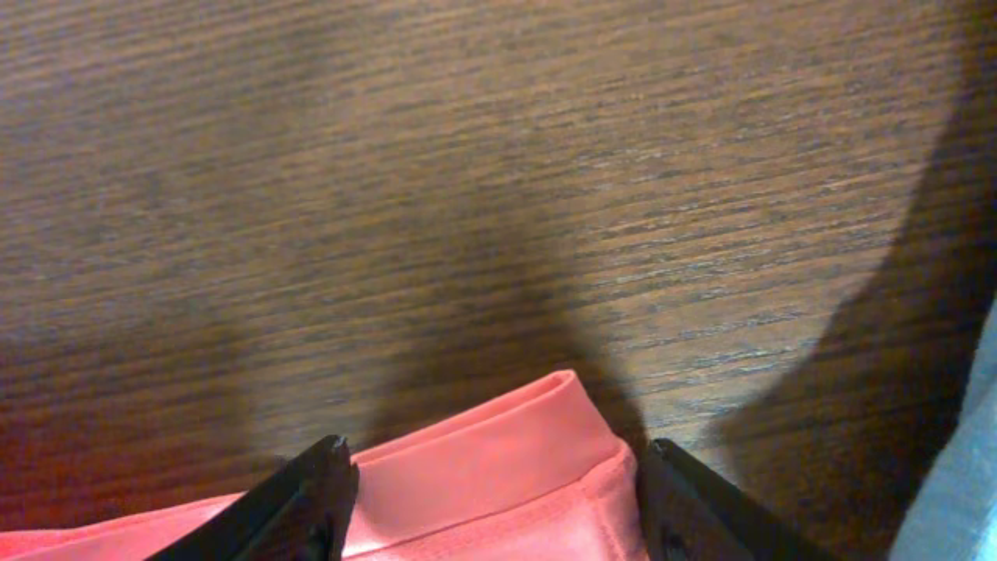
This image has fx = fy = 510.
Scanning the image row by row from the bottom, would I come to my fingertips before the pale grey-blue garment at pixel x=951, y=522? no
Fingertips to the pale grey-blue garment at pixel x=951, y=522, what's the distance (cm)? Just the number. 7.1
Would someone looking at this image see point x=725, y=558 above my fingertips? no
